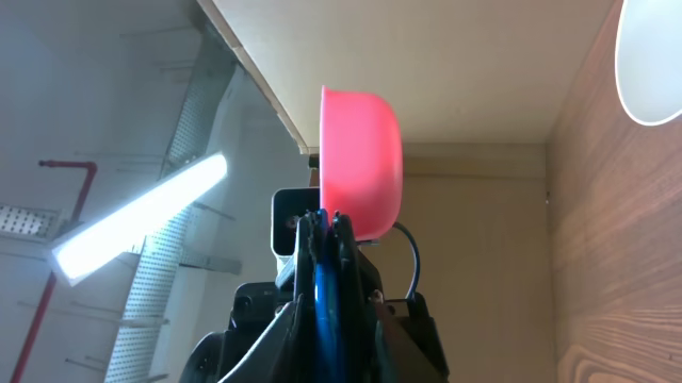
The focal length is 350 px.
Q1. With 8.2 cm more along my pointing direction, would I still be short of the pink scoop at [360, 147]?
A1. No

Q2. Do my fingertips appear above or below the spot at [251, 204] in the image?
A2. Below

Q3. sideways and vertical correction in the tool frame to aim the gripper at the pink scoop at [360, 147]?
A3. Right by 0.9 cm, then up by 3.2 cm

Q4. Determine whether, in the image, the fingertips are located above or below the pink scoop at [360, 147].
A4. Below

